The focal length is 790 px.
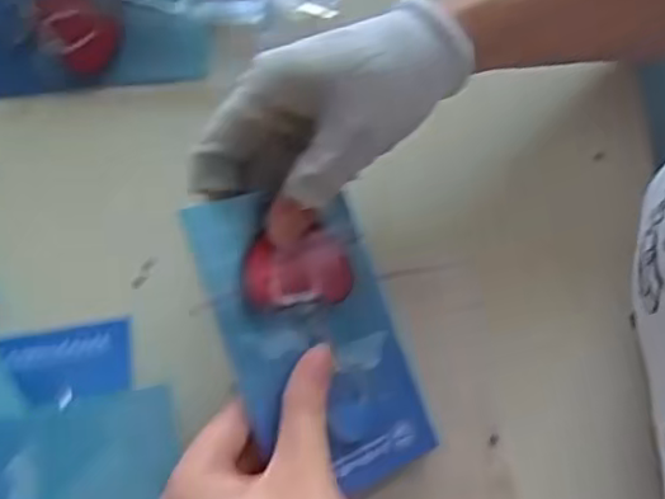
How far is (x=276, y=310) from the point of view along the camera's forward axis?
13.32 inches

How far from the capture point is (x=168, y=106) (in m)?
0.45

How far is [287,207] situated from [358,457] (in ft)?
0.36

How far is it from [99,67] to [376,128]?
0.19m

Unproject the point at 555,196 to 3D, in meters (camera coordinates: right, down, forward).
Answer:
(0.121, -0.029, 0.418)

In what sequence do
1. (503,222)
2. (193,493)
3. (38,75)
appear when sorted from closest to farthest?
(193,493), (503,222), (38,75)

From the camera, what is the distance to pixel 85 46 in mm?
446

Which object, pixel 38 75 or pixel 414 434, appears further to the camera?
pixel 38 75

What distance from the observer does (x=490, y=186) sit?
413 millimetres

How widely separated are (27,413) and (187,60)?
201mm

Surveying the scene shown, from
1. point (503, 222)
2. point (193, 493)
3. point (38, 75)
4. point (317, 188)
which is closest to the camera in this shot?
point (193, 493)

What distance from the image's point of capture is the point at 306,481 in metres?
0.30

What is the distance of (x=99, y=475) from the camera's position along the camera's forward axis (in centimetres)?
35.3

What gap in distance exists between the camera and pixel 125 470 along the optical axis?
35.3 cm

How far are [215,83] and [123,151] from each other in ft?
0.20

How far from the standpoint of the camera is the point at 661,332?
0.29 m

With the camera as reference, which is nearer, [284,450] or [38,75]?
[284,450]

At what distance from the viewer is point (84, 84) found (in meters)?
0.45

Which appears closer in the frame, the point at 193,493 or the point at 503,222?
the point at 193,493

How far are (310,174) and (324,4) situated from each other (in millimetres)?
178

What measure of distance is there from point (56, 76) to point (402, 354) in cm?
24.3

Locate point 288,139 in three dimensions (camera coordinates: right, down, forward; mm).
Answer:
(-18, -47, 343)

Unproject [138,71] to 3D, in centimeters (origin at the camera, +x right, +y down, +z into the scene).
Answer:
(-10.4, -9.7, 44.8)
